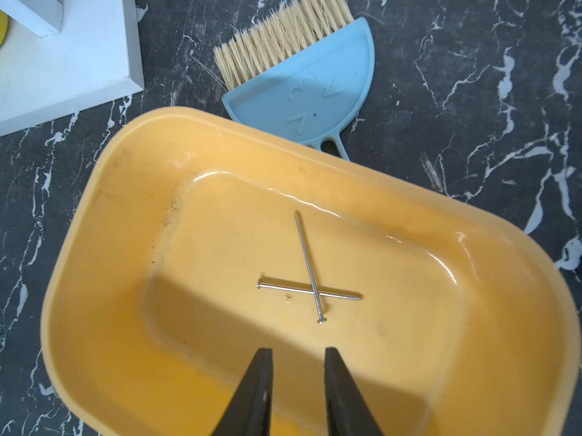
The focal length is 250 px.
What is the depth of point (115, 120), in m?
0.23
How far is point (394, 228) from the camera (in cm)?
16.4
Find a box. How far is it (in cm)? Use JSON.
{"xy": [83, 233], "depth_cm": 14.3}
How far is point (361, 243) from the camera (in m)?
0.17
